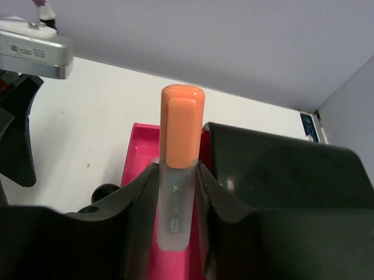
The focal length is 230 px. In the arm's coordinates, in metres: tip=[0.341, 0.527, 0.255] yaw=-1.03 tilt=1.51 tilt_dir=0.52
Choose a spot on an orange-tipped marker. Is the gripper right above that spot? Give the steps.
Orange-tipped marker: pixel (181, 129)
Where the gripper would land: (177, 168)
Offset right in the picture ≈ -0.006 m
Offset up in the picture ≈ 0.005 m
Picture right, in the arm's axes = (cos(yaw), sin(yaw)) = (cos(-1.03), sin(-1.03)) = (0.515, -0.857)
Picture up, in the arm's axes = (-sin(yaw), cos(yaw)) = (0.857, 0.515)
Move = offset right × picture right + offset up × picture up = -0.006 × (0.515, -0.857) + 0.005 × (0.857, 0.515) = (0.001, 0.008) m
Goal = tip + move = (0.341, 0.527) + (0.001, 0.008) = (0.342, 0.535) m
Distance to move = √(0.001² + 0.008²) = 0.008 m
Lined up (within 0.02 m)? 0.008 < 0.02, so yes
